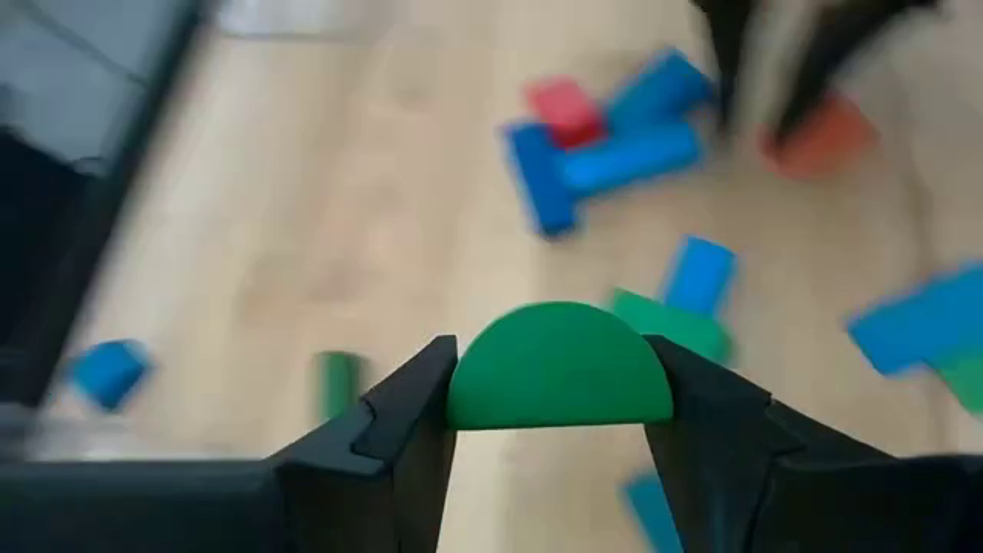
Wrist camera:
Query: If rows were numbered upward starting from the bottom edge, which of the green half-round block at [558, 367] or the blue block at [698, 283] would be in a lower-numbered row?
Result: The green half-round block
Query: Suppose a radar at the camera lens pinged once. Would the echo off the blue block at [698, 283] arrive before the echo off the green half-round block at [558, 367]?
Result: No
